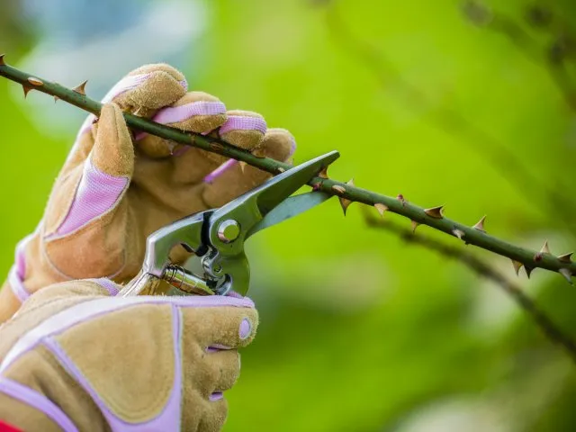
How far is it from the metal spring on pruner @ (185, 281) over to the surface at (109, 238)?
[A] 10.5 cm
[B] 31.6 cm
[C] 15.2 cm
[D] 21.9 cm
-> [A]
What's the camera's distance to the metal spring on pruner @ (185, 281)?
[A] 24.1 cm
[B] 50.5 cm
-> [B]
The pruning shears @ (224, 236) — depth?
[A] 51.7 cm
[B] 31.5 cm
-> [A]
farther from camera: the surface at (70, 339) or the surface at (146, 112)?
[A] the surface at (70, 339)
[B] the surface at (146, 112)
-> [B]
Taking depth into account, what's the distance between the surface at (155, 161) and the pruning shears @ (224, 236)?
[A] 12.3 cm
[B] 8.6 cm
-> [A]
